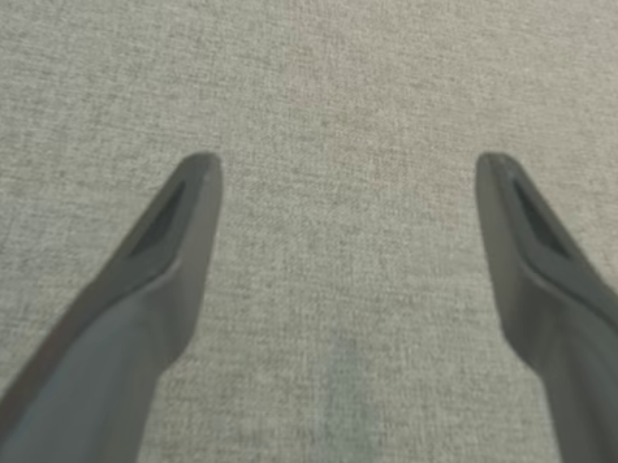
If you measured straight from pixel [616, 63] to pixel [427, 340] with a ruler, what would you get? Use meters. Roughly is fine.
Best guess: 0.15 m.
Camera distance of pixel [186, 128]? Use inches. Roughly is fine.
Approximately 7 in.
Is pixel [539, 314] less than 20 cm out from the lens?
yes
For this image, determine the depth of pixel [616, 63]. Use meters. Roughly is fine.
It's about 0.23 m away.
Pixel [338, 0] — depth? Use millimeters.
Approximately 210 mm.
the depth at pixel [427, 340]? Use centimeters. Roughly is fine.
Close to 15 cm.
